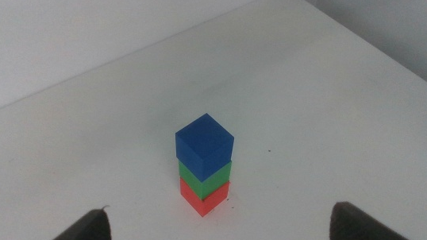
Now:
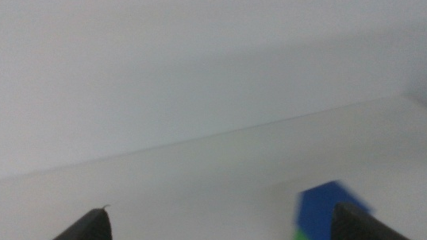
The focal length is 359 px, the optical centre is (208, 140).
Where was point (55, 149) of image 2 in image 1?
out of view
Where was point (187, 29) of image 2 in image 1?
out of view
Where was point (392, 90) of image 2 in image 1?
out of view
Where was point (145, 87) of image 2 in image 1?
[15, 29]
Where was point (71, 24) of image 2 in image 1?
out of view
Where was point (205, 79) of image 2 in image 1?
[82, 9]
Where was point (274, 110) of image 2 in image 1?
[164, 28]
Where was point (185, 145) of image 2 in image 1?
[78, 80]
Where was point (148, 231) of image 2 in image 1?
[55, 179]
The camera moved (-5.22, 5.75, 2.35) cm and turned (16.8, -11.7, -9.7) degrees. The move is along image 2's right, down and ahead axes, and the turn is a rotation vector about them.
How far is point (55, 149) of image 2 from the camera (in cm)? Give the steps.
Match in image 1: out of view, so can't triangulate
Depth by eye ≈ 61.6 cm
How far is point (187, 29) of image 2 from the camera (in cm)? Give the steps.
Match in image 1: out of view, so can't triangulate
Depth by eye ≈ 59.4 cm
